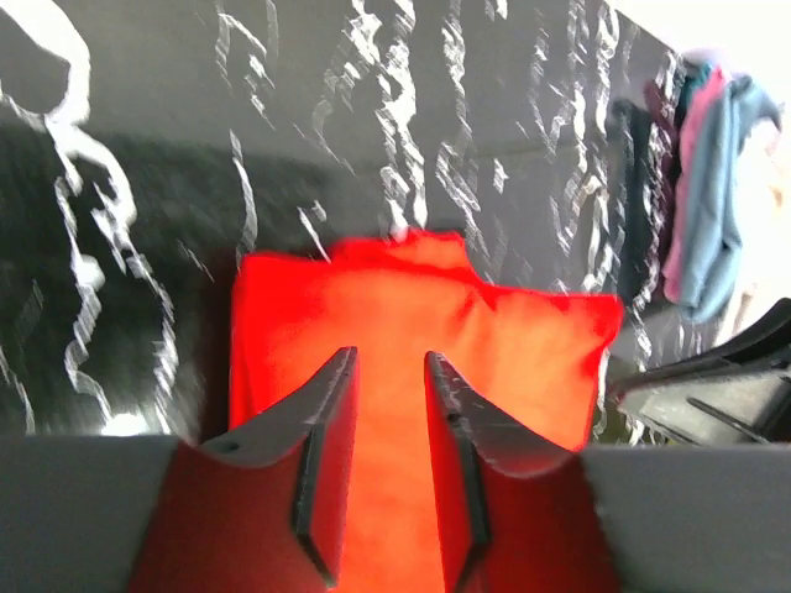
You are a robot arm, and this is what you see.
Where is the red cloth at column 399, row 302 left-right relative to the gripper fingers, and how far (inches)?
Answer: right by 0.1
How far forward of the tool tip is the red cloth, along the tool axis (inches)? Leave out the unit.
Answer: 1.9
